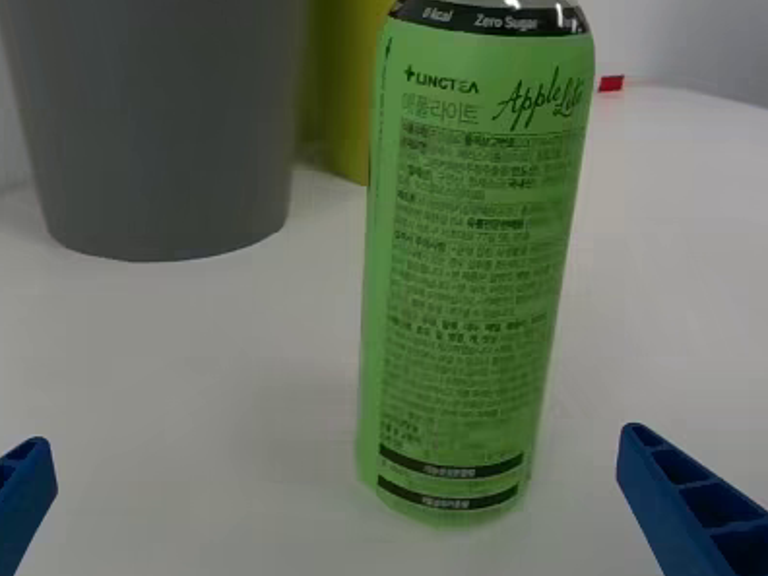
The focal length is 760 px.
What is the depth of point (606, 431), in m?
0.296
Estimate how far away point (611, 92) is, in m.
0.880
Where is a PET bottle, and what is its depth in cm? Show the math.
Location: (474, 194)
Opposite edges: (369, 170), (576, 190)
Size in pixels = sqrt((576 - 369)**2 + (190 - 170)**2) = 208 px
Actual size ~ 5.9 cm
Depth = focal length * actual size / size in pixels = 760 * 5.9 / 208 = 21.6 cm
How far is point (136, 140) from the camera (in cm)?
40.4
